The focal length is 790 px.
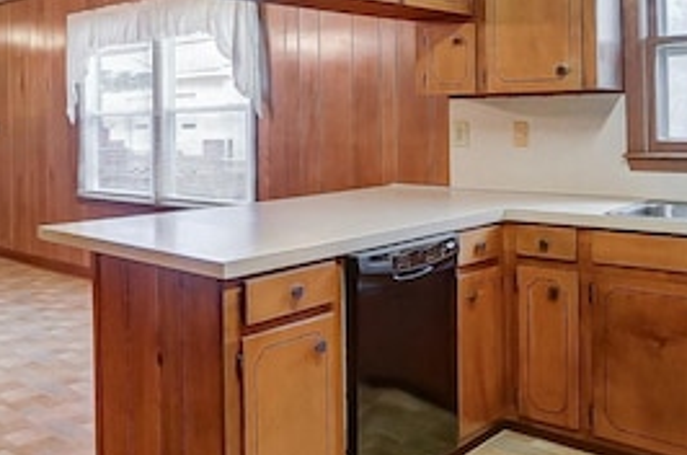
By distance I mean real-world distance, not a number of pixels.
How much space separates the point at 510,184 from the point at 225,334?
6.81ft

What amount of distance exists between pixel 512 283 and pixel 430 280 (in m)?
0.59

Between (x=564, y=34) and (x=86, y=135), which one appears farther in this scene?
(x=86, y=135)

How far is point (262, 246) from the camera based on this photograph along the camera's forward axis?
2.15m

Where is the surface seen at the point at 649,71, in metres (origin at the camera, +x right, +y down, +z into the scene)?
(1.20, -0.65, 3.41)

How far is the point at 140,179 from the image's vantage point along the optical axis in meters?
5.48

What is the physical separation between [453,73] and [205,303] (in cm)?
202

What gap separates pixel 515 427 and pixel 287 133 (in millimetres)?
1961

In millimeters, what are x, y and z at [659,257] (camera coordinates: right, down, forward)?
(1025, 79, 2911)

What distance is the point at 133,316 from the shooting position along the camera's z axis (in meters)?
2.26

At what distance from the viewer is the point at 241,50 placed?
4.45m

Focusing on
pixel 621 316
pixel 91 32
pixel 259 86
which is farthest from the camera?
pixel 91 32

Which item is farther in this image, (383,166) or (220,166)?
(220,166)

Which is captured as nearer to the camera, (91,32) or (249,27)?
(249,27)

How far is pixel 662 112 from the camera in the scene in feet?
11.2

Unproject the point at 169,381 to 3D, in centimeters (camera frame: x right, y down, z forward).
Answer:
(-49, 42, 218)

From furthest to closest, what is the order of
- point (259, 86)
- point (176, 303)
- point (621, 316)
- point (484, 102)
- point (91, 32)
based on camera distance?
point (91, 32) → point (259, 86) → point (484, 102) → point (621, 316) → point (176, 303)

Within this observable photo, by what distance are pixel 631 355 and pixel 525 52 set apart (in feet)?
4.12

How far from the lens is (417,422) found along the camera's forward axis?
2751 millimetres

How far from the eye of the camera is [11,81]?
644 cm

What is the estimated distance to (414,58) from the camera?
3833mm

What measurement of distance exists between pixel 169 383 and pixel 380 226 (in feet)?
2.76

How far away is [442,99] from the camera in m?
3.88
